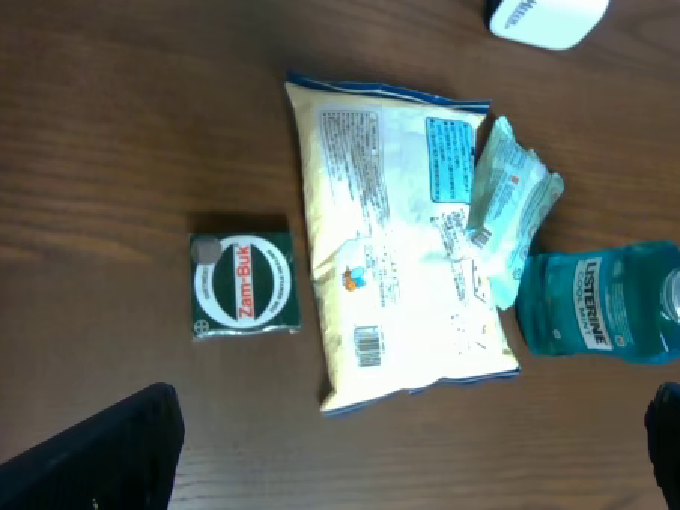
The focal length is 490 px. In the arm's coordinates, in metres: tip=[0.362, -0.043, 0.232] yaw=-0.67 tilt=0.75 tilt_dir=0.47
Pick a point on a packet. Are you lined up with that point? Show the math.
Packet: at (518, 188)
Going straight down, the gripper lands at: (273, 363)
Offset right in the picture ~ 0.162 m
Offset up in the picture ~ 0.126 m
Picture right, in the arm's axes = (cos(yaw), sin(yaw)) = (cos(-0.67), sin(-0.67)) = (0.784, -0.621)
Picture up, in the arm's axes = (-sin(yaw), cos(yaw)) = (0.621, 0.784)
Move = offset right * picture right + offset up * picture up = 0.162 * (0.784, -0.621) + 0.126 * (0.621, 0.784) = (0.205, -0.002) m
New position = tip + move = (0.362, -0.043) + (0.205, -0.002) = (0.567, -0.045) m
Distance to move = sqrt(0.205**2 + (-0.002)**2) = 0.205 m
Lined up (within 0.02 m)? 0.205 >= 0.02, so no
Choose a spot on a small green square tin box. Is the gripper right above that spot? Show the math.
Small green square tin box: at (241, 262)
Going straight down, the gripper lands at: (273, 363)
Offset right in the picture ~ -0.025 m
Offset up in the picture ~ 0.059 m
Picture right, in the arm's axes = (cos(yaw), sin(yaw)) = (cos(-0.67), sin(-0.67)) = (0.784, -0.621)
Picture up, in the arm's axes = (-sin(yaw), cos(yaw)) = (0.621, 0.784)
Move = offset right * picture right + offset up * picture up = -0.025 * (0.784, -0.621) + 0.059 * (0.621, 0.784) = (0.017, 0.062) m
New position = tip + move = (0.362, -0.043) + (0.017, 0.062) = (0.379, 0.019) m
Distance to move = sqrt(0.017**2 + 0.062**2) = 0.064 m
Lined up (within 0.02 m)? 0.064 >= 0.02, so no
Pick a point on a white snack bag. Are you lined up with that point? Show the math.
White snack bag: at (387, 136)
Going straight down, the gripper lands at: (273, 363)
Offset right in the picture ~ 0.050 m
Offset up in the picture ~ 0.135 m
Picture right, in the arm's axes = (cos(yaw), sin(yaw)) = (cos(-0.67), sin(-0.67)) = (0.784, -0.621)
Picture up, in the arm's axes = (-sin(yaw), cos(yaw)) = (0.621, 0.784)
Move = offset right * picture right + offset up * picture up = 0.050 * (0.784, -0.621) + 0.135 * (0.621, 0.784) = (0.123, 0.075) m
New position = tip + move = (0.362, -0.043) + (0.123, 0.075) = (0.485, 0.032) m
Distance to move = sqrt(0.123**2 + 0.075**2) = 0.144 m
Lined up (within 0.02 m)? 0.144 >= 0.02, so no
